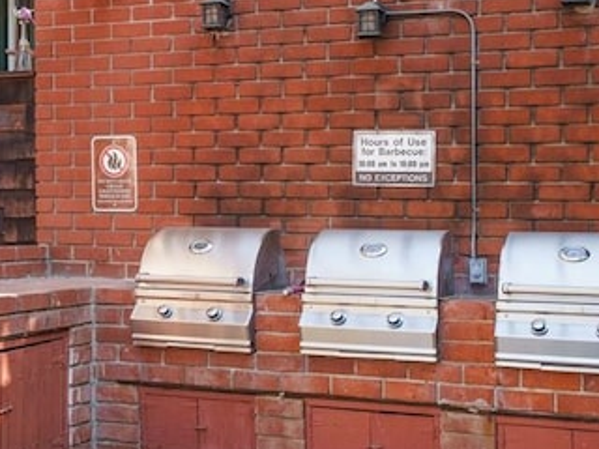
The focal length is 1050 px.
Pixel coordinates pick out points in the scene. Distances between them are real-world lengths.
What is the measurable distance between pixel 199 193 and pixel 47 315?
1.08 metres

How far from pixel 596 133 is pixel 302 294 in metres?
1.53

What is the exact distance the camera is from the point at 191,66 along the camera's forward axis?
5515mm

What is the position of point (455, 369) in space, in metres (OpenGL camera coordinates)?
(0.69, -0.64, -4.65)

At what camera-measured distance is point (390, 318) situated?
4.63 meters

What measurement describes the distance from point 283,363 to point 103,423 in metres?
1.07

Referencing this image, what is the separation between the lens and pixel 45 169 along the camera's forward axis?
5854 millimetres

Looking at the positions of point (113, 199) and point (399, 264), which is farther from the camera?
point (113, 199)

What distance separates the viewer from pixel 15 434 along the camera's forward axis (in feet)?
15.4

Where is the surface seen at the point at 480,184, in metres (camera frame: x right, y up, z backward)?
(0.85, 0.19, -5.02)

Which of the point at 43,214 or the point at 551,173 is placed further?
the point at 43,214

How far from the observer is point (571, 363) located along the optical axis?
435 cm

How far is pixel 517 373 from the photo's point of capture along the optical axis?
179 inches

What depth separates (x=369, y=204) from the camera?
5197 millimetres

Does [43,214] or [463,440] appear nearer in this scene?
[463,440]

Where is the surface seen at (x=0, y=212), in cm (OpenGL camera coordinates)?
(-177, 7, -613)

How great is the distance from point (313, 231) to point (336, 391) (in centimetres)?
87

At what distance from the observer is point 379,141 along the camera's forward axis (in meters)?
5.17

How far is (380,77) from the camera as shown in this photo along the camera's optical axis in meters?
5.17

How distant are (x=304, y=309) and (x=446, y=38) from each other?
58.3 inches

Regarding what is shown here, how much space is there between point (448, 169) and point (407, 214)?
0.30 metres
